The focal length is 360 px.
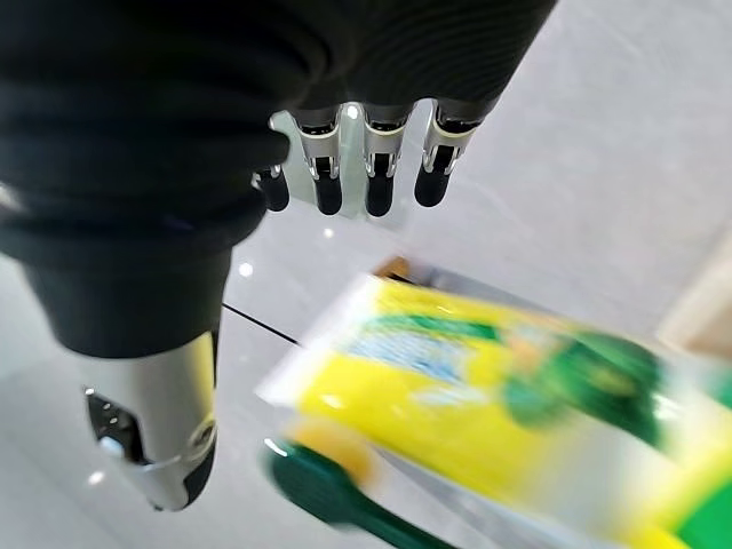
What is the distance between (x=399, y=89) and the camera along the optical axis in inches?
3.66

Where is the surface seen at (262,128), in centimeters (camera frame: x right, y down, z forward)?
(-1.6, -3.1, 6.8)

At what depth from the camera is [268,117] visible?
0.067m

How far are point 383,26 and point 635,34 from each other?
1.245 feet

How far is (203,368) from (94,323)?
1.28 inches

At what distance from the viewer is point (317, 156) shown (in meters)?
0.173

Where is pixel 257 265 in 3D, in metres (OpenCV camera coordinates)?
(-0.150, -0.047, 0.611)

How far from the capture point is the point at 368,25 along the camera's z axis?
7.0 centimetres

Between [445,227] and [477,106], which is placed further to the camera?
[445,227]

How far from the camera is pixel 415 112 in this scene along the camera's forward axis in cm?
40.9

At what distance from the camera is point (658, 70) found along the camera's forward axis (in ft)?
0.993

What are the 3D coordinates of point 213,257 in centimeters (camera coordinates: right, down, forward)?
(-2.6, -0.7, 7.1)

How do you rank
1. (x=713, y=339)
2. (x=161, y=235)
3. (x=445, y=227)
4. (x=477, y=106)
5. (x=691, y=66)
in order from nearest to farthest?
1. (x=161, y=235)
2. (x=477, y=106)
3. (x=713, y=339)
4. (x=691, y=66)
5. (x=445, y=227)

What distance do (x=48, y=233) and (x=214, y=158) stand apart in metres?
0.029

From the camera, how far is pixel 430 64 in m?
0.084

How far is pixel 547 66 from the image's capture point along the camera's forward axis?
0.342 m

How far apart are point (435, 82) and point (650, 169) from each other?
35.5cm

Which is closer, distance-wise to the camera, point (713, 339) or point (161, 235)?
point (161, 235)

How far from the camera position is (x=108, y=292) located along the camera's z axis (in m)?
0.062

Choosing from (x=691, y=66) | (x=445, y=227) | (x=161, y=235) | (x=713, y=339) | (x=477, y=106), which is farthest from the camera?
(x=445, y=227)

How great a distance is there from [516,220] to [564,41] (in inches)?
6.63

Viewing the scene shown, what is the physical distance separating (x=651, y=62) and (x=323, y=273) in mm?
425

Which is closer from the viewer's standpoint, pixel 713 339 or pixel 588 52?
pixel 713 339
